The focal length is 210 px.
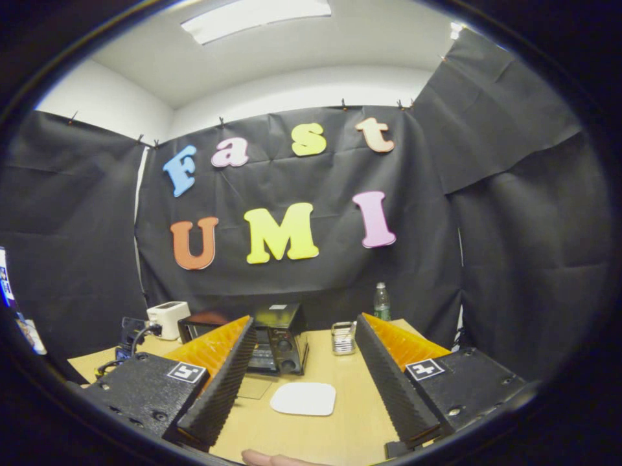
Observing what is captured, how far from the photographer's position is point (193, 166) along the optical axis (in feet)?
3.742

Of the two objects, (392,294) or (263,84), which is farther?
(263,84)

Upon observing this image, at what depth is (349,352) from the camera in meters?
0.554

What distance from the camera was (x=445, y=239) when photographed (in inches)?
35.20

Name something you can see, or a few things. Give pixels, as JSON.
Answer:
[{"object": "light panel", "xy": [254, 18]}]

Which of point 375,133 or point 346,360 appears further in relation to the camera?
point 375,133

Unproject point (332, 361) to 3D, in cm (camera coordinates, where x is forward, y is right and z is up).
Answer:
(52.2, 7.0, -44.3)

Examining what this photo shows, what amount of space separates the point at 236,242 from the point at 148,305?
0.832 m

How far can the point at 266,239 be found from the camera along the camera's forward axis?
1032mm

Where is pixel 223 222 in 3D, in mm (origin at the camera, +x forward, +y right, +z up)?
(1064, -473, 68)

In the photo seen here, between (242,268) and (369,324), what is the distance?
38.12 inches

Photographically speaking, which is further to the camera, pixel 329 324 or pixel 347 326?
pixel 329 324

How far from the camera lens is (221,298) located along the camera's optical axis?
0.975 metres

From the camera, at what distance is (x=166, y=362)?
61mm

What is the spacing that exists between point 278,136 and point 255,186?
1.312 ft

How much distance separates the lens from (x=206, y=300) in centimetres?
97.6

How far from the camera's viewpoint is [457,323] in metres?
0.809

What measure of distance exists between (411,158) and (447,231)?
1.659 ft
